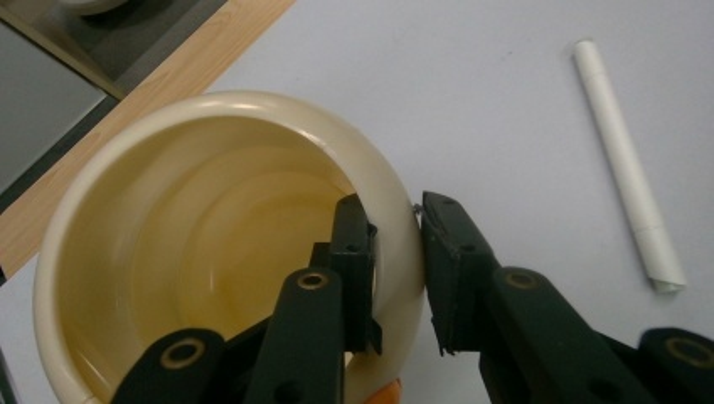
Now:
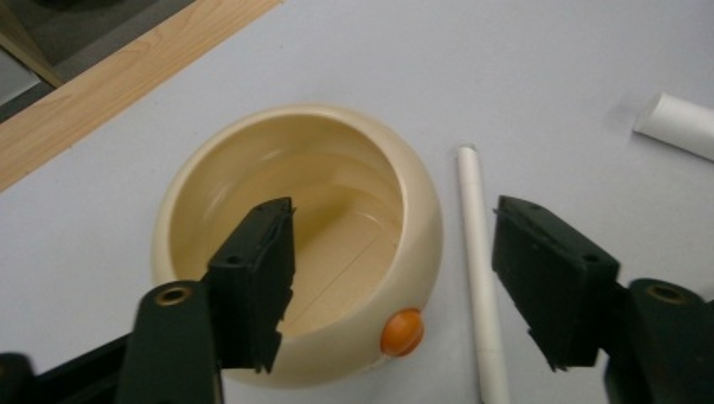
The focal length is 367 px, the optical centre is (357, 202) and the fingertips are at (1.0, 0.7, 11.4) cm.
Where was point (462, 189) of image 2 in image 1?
[586, 84]
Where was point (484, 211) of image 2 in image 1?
[616, 100]
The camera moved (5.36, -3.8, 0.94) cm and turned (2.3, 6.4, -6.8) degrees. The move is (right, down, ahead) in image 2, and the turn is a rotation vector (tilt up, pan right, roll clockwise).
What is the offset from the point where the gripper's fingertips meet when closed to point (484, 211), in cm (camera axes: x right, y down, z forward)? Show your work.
Same point in image 1: (616, 100)
Lens distortion: small
Without the rotation = (616, 100) rotated by (-2.3, -6.4, 6.8) degrees = (565, 149)
Disparity in x = 565 - 484 = 81 px
Pixels from centre = 565 - 357 = 208 px
Depth = (focal length · move right - pixels from centre · move ahead) / disparity = (367 · 5.36 - 208 · 0.94) / 81 = (1967.12 - 195.52) / 81 = 1771.6 / 81 = 21.9 cm
Right of the camera = (x - centre x) · depth / focal length = (484 - 357) · 21.9 / 367 = 7.6 cm
Down from the camera = (y - centre y) · depth / focal length = (211 - 202) · 21.9 / 367 = 0.5 cm
Offset = (right, down, depth) - fingertips = (7.6, 0.5, 21.9) - (1.0, 0.7, 11.4) = (6.6, -0.2, 10.5) cm
Between the fingers? no
